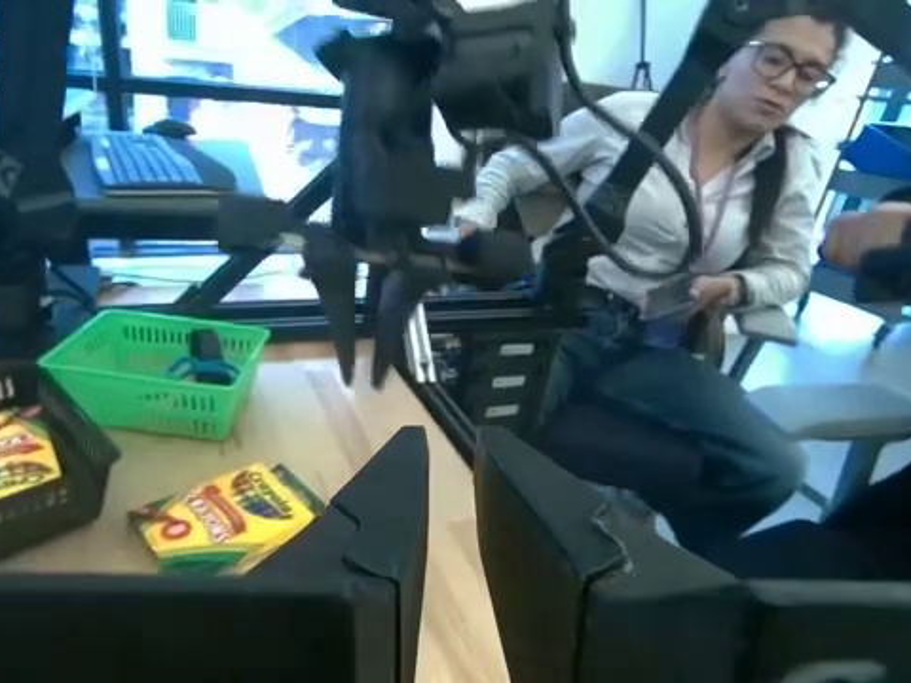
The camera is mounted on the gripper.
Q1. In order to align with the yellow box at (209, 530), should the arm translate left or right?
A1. Left.

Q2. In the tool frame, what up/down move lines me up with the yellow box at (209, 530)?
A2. Down by 7.2 in.

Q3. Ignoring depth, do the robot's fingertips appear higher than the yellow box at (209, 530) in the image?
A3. Yes.

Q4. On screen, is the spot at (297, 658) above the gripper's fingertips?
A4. No.

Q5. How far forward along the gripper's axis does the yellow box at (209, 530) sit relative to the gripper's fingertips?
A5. 8.8 in.

